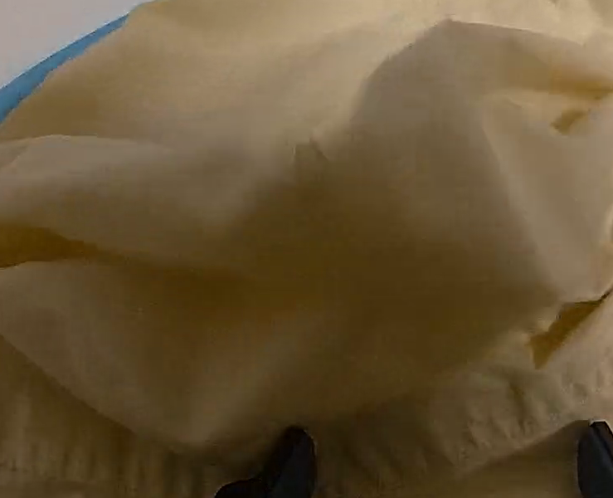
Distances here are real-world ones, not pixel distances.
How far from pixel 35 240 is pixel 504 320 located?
99 mm

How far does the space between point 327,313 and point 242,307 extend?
0.017m

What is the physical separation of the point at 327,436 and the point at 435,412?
24mm

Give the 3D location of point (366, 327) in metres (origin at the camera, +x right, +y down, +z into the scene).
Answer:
(0.011, 0.015, 0.097)

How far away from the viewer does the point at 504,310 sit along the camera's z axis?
9.0 centimetres

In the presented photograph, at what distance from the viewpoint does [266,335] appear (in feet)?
0.316

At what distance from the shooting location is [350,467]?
99 millimetres

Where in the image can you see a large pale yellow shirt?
(444,135)

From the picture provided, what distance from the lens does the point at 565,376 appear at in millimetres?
91

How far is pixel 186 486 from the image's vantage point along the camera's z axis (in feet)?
0.319

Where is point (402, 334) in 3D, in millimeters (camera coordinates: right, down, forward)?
(18, 16, 96)

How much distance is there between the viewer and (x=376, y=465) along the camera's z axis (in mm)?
98

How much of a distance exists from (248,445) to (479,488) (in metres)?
0.048

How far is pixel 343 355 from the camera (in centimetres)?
9.7

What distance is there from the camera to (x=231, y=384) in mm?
95
